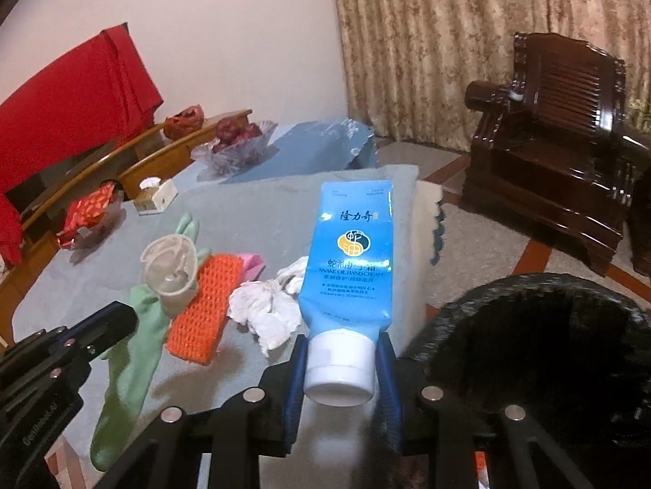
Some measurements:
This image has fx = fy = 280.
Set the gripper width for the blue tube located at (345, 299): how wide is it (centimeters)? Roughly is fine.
5 centimeters

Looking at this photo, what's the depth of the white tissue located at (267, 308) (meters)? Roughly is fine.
0.28 meters

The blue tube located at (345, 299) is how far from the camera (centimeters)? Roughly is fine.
13 centimeters

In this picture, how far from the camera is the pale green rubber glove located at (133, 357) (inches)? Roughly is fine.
5 inches

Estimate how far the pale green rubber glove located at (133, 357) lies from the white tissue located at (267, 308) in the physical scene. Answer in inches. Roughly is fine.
6 inches

